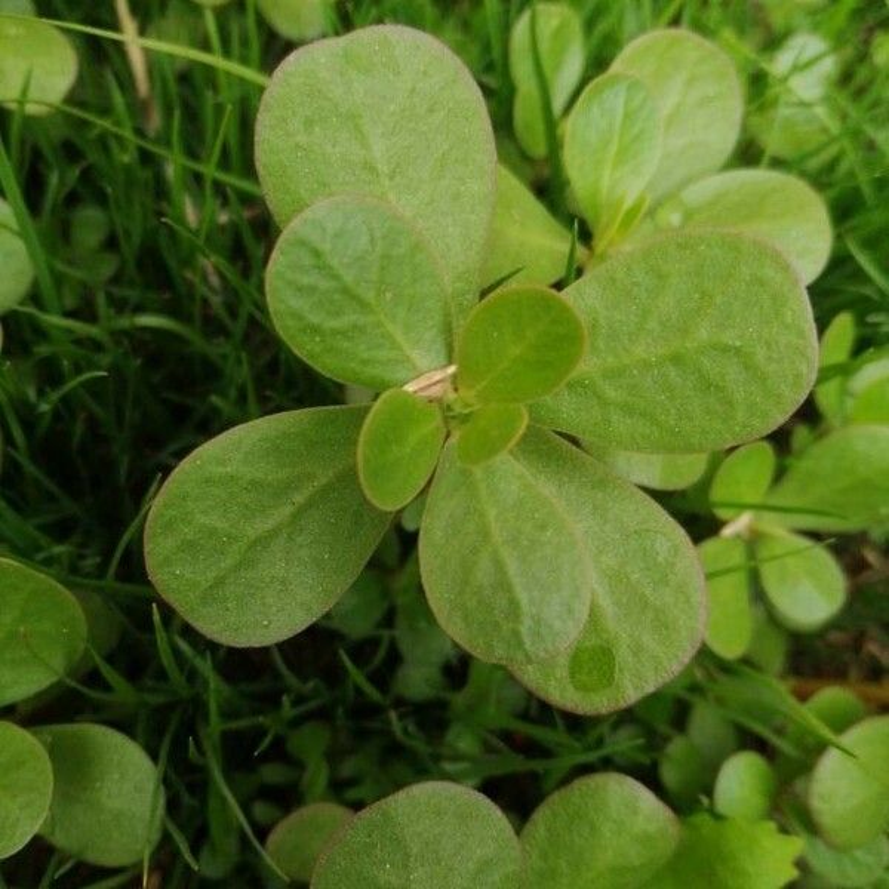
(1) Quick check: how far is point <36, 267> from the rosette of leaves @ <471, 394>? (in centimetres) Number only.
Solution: 4.3
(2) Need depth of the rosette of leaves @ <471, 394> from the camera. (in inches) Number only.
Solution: 4.7
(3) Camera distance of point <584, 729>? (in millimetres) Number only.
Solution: 148
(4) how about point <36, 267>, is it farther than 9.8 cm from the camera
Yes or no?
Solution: Yes
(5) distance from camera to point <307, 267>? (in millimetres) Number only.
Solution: 113
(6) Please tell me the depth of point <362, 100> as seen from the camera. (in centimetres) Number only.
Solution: 11.9
